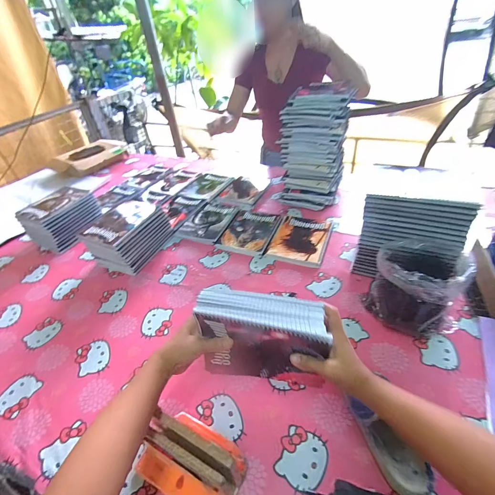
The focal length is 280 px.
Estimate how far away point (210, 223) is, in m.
0.945
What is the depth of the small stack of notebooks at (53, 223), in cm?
97.4
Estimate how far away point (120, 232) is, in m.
0.789
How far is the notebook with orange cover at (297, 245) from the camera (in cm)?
83.8
